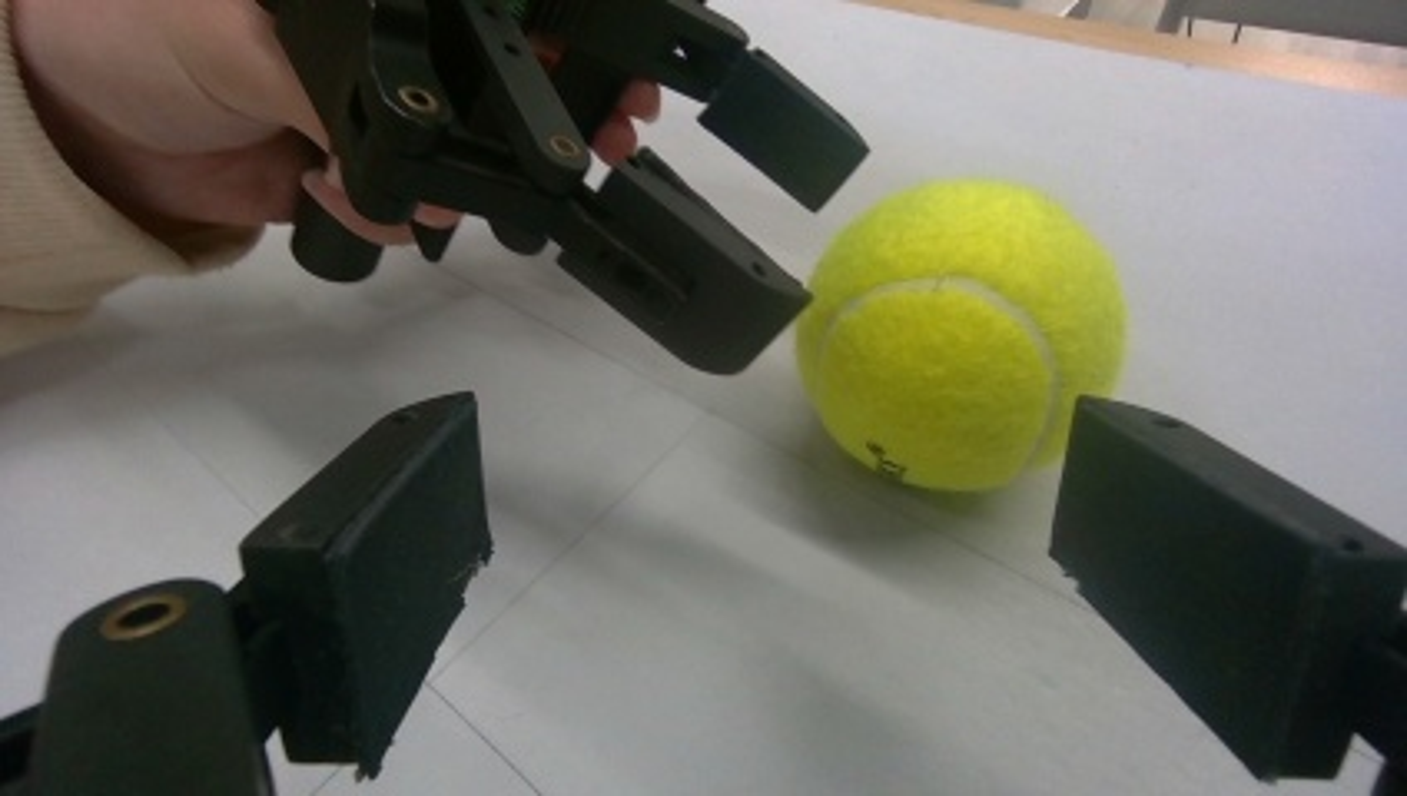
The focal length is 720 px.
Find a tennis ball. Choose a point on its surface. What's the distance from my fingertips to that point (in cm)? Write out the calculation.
Where the fingertips would meet: at (759, 439), depth ~ 11.2 cm
Tennis ball: at (960, 323), depth ~ 12.9 cm
Forward = object depth - fingertip depth = 12.9 - 11.2 = 1.7 cm
Right of the fingertips ~ 3.7 cm
Down from the fingertips ~ -2.0 cm
Distance = sqrt(forward**2 + right**2 + down**2) = sqrt(1.7**2 + 3.7**2 + (-2.0)**2) = 4.5 cm
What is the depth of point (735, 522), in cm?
16.8
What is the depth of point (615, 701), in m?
0.140
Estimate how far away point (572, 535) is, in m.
0.167
